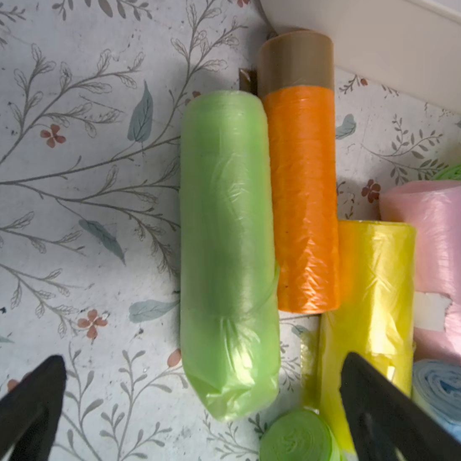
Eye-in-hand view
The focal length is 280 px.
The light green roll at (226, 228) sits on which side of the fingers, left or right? right
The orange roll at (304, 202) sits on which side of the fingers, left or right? right
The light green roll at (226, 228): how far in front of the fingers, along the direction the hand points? about 5.5 cm
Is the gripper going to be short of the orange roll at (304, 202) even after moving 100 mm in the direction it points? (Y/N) N
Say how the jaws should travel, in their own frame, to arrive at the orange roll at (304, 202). right: 5.6 cm, then up: 2.2 cm, then forward: 7.6 cm
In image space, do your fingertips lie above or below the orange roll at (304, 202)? below
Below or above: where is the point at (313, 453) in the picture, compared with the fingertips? below
